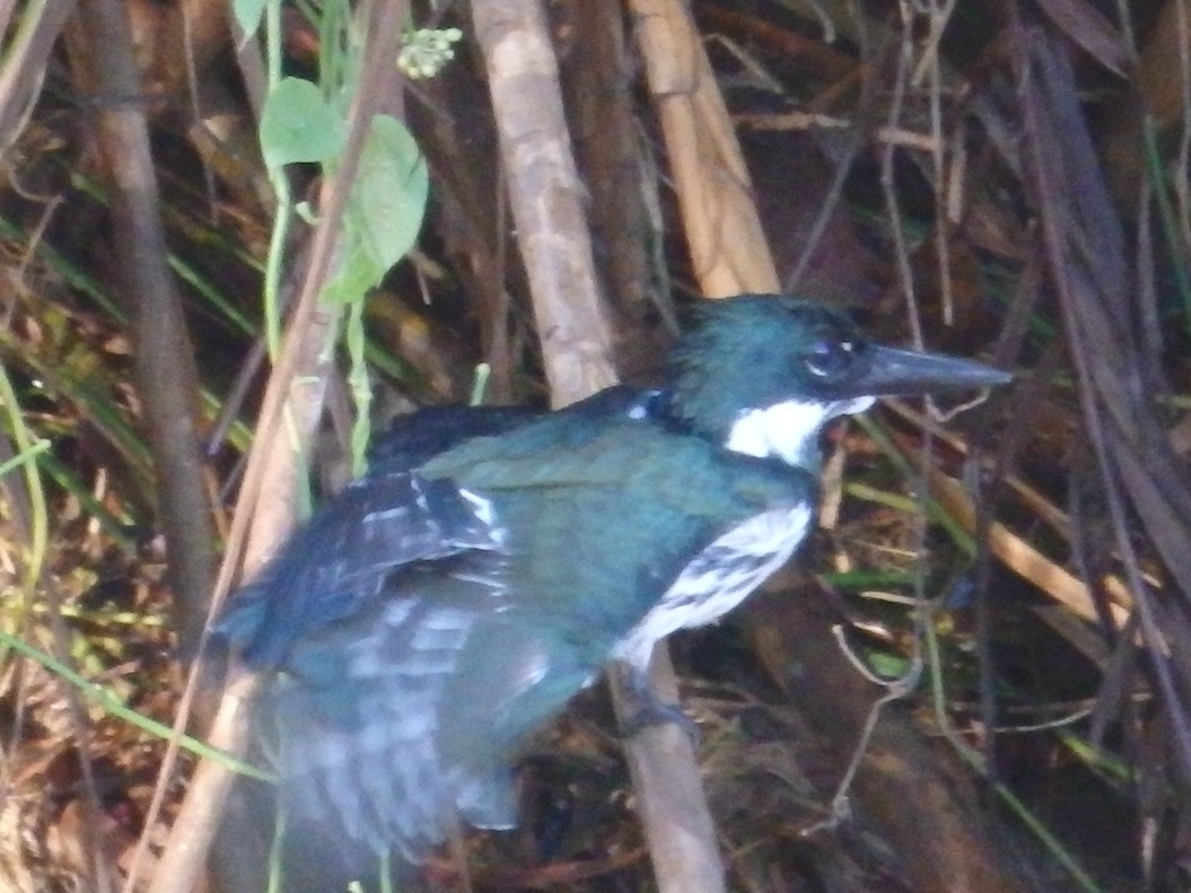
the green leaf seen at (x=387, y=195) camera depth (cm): 105.3
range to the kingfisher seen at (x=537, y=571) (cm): 110.5
